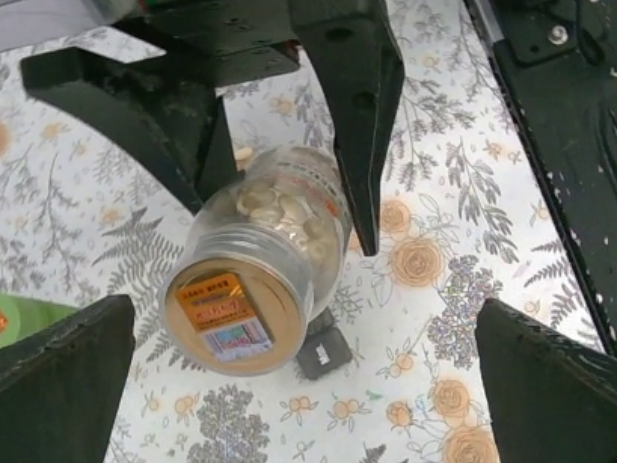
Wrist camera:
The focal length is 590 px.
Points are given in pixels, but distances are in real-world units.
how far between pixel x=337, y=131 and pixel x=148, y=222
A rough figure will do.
37 cm
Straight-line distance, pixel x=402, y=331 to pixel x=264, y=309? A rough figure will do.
32 cm
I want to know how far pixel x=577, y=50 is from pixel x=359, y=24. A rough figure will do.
39 cm
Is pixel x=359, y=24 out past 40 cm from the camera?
nope
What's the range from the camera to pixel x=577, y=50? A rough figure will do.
47 cm
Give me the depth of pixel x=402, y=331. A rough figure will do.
45 cm
